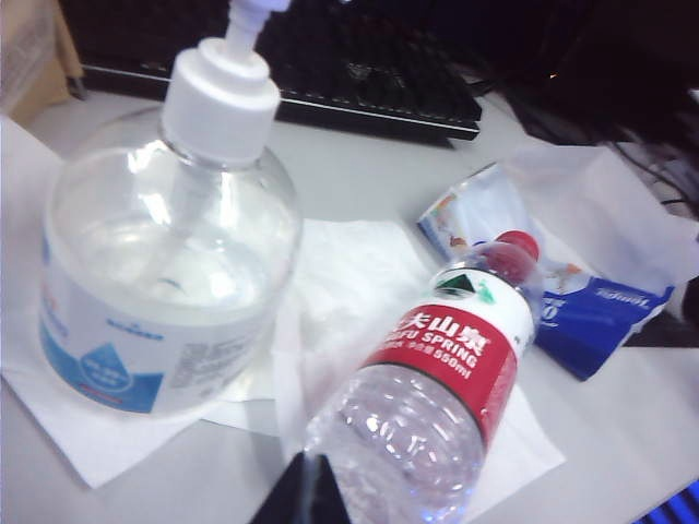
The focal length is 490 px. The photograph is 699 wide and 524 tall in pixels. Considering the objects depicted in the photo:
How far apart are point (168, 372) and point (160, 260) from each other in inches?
1.79

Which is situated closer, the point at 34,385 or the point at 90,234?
the point at 90,234

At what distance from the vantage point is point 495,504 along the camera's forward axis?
0.238m

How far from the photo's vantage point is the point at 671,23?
0.593 m

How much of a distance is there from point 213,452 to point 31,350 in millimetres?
80

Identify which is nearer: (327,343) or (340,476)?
(340,476)

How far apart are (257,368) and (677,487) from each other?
0.265m

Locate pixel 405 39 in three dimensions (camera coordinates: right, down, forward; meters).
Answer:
(0.046, -0.221, 0.493)

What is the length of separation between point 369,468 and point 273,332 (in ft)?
0.307

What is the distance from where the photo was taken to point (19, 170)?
201 mm

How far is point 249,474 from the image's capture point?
19.8 centimetres

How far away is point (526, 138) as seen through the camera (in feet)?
2.009

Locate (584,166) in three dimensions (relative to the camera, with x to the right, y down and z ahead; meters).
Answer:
(0.160, -0.068, 0.352)

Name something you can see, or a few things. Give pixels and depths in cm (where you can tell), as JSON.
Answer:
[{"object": "red-labelled water bottle", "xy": [433, 408]}, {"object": "alcohol sanitizer bottle", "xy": [163, 284], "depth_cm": 14.7}, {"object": "flat white sheet", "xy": [360, 272], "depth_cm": 31.0}]

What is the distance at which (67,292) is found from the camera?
152 mm

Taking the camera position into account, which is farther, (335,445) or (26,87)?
(26,87)

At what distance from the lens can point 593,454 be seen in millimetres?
289

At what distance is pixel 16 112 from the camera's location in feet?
0.816
